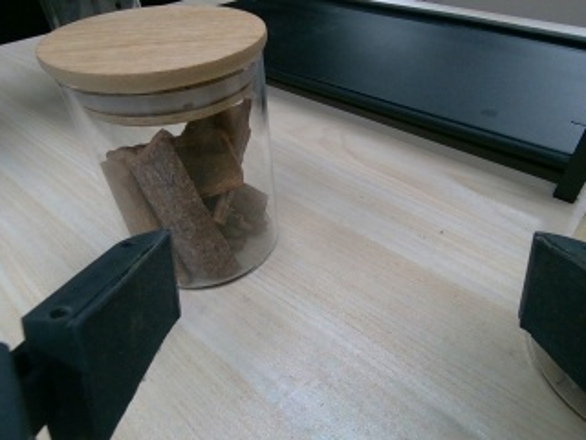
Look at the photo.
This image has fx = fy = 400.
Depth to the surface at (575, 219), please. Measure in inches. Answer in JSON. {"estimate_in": 7.1}
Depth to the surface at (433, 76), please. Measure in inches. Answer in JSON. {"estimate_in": 11.1}
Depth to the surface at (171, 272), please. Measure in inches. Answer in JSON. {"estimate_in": 3.6}
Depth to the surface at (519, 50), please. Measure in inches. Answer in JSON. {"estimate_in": 12.3}
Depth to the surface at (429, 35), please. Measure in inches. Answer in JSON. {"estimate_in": 13.7}
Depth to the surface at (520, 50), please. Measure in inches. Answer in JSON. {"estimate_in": 12.3}
